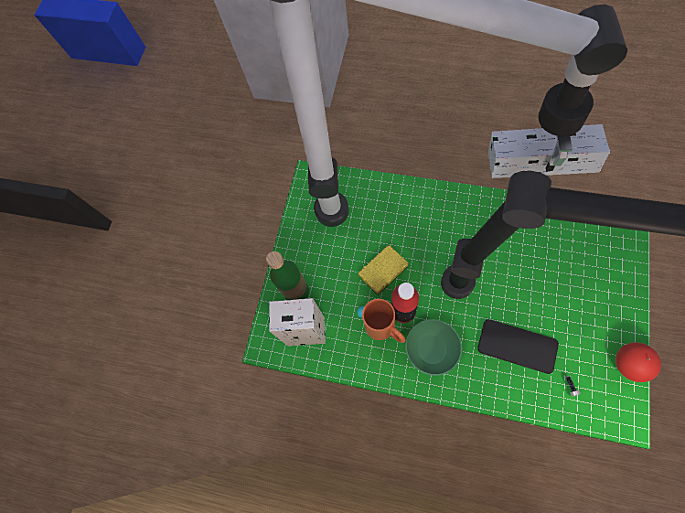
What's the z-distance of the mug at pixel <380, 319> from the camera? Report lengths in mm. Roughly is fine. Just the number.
1070
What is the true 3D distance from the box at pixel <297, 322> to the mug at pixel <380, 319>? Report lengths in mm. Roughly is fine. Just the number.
237
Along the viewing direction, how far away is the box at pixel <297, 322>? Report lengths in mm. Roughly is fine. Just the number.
907
